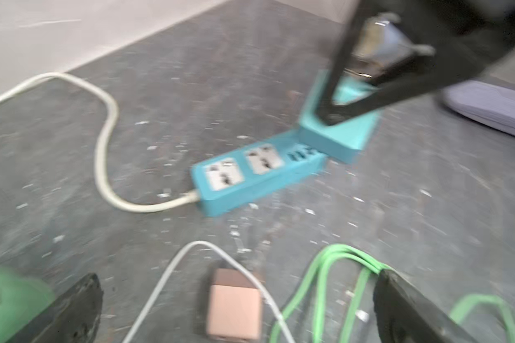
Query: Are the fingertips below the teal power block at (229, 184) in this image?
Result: yes
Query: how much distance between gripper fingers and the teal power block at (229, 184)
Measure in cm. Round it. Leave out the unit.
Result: 20
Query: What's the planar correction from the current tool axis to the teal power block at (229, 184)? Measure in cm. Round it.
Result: left: 1 and down: 9
